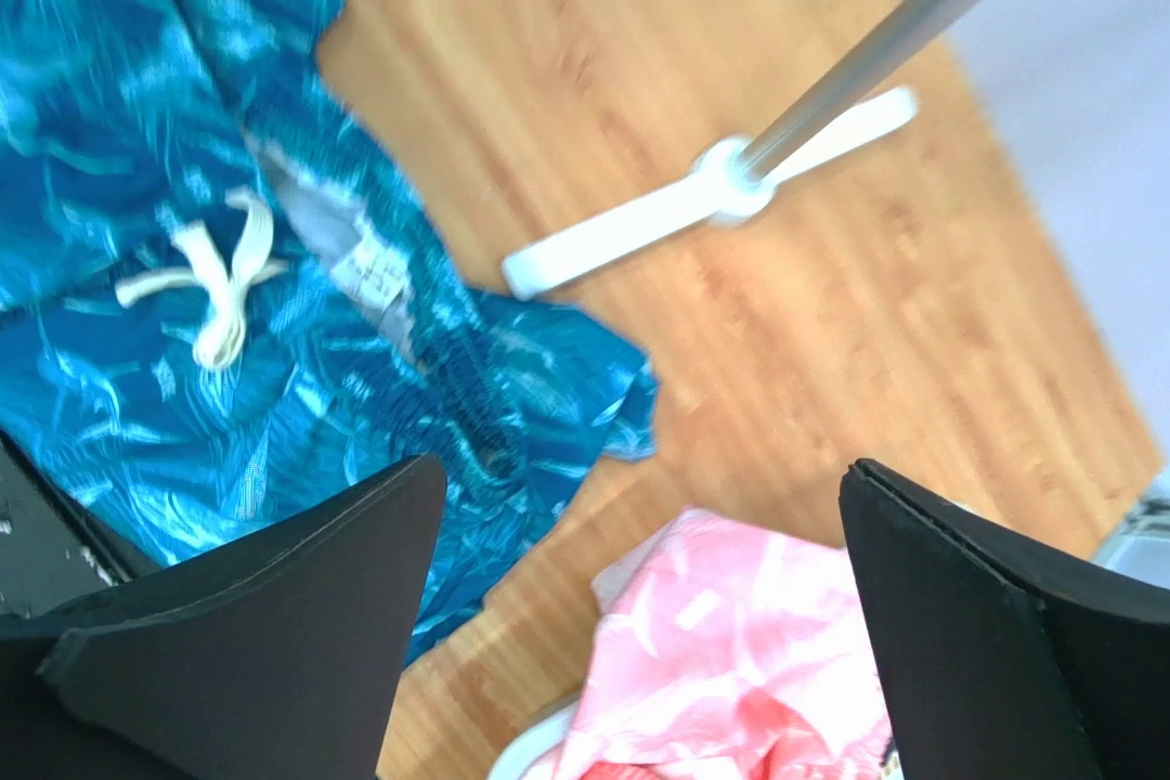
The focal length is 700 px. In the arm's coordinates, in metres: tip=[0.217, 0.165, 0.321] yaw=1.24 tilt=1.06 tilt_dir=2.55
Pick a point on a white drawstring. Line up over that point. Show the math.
White drawstring: pixel (218, 348)
Spot straight below the gripper: (468, 471)
Offset right in the picture ~ -0.114 m
Offset up in the picture ~ 0.059 m
Picture right, in the arm's axes = (cos(yaw), sin(yaw)) = (cos(1.24), sin(1.24)) = (0.325, 0.946)
Picture up, in the arm's axes = (-sin(yaw), cos(yaw)) = (-0.946, 0.325)
Move = offset right * picture right + offset up * picture up = -0.114 * (0.325, 0.946) + 0.059 * (-0.946, 0.325) = (-0.093, -0.089) m
Target = tip + move = (0.217, 0.165) + (-0.093, -0.089) = (0.124, 0.076) m
Length of the move = sqrt((-0.093)**2 + (-0.089)**2) = 0.129 m
Lined up to begin with (within 0.02 m)? 0.129 >= 0.02, so no
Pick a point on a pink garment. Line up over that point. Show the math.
Pink garment: pixel (732, 684)
Spot straight below the gripper: (468, 471)
Offset right in the picture ~ 0.120 m
Offset up in the picture ~ -0.102 m
Picture right, in the arm's axes = (cos(yaw), sin(yaw)) = (cos(1.24), sin(1.24)) = (0.325, 0.946)
Picture up, in the arm's axes = (-sin(yaw), cos(yaw)) = (-0.946, 0.325)
Move = offset right * picture right + offset up * picture up = 0.120 * (0.325, 0.946) + (-0.102) * (-0.946, 0.325) = (0.135, 0.080) m
Target = tip + move = (0.217, 0.165) + (0.135, 0.080) = (0.352, 0.245) m
Length of the move = sqrt(0.135**2 + 0.080**2) = 0.157 m
Lined up to begin with (within 0.02 m)? 0.157 >= 0.02, so no
